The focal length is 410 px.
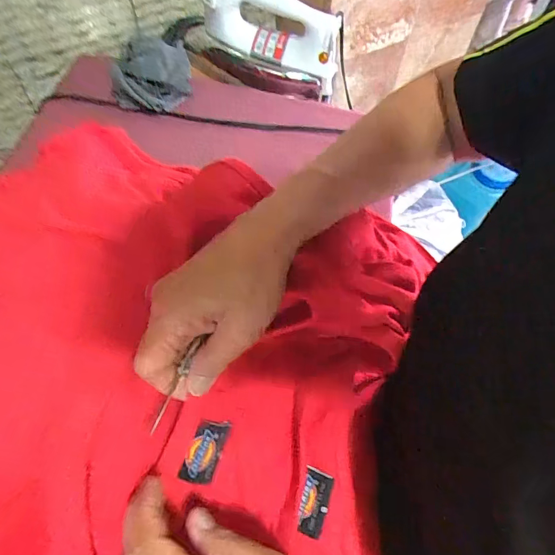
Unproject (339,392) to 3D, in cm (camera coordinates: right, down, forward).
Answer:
(4.6, 8.6, 30.7)

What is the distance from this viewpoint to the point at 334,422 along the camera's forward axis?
1.005 feet

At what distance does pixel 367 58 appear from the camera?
769 mm

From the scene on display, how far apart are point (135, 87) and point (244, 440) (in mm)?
444

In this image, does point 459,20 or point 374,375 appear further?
point 459,20

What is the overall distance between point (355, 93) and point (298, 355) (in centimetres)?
69.7

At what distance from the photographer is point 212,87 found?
588 millimetres

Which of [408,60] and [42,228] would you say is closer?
[42,228]

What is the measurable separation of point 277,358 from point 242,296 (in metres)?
0.086

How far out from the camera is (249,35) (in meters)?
0.595

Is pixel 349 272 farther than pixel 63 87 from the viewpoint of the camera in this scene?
No

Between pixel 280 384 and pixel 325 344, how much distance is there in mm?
44

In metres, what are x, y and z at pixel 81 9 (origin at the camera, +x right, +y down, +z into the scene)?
(-0.288, -0.394, 0.605)

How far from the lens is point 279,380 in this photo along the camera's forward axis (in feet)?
0.991

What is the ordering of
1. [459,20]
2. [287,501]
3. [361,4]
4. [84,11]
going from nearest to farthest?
[287,501] → [84,11] → [361,4] → [459,20]

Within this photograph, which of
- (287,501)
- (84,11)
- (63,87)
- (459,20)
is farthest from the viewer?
(459,20)

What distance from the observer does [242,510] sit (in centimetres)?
27.6

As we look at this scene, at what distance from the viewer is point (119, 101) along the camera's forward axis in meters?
0.523

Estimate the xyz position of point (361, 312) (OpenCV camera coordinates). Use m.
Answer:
(0.061, 0.025, 0.301)

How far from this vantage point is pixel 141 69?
20.20 inches

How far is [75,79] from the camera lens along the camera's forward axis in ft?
1.793

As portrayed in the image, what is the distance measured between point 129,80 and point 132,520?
490 millimetres

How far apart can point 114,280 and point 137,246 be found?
2.8cm
